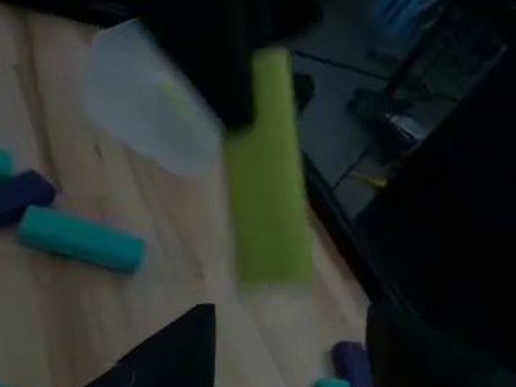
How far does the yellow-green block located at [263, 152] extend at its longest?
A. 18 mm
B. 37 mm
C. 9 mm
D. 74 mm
D
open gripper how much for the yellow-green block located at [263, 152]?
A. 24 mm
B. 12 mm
A
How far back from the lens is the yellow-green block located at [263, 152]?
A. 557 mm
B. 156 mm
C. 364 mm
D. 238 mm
B
